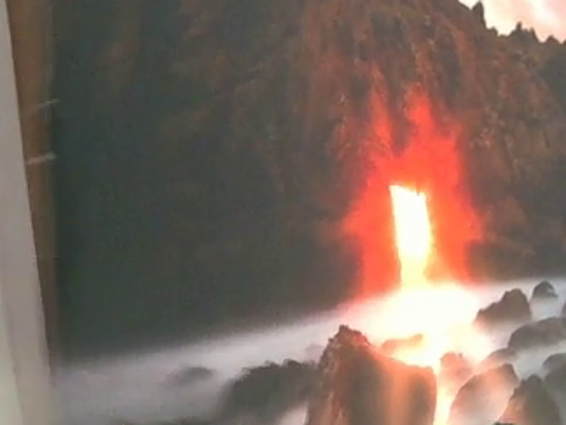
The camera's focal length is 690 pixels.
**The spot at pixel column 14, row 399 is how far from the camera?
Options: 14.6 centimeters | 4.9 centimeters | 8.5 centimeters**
14.6 centimeters

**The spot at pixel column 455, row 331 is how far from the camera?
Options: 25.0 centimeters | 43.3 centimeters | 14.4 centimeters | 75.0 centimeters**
25.0 centimeters

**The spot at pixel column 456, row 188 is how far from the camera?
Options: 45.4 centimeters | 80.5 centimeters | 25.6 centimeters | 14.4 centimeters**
25.6 centimeters

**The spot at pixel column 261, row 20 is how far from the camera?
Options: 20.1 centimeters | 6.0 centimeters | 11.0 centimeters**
20.1 centimeters

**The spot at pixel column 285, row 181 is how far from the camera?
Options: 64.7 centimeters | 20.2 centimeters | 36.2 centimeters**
20.2 centimeters

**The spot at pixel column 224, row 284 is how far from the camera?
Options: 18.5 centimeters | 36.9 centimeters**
18.5 centimeters

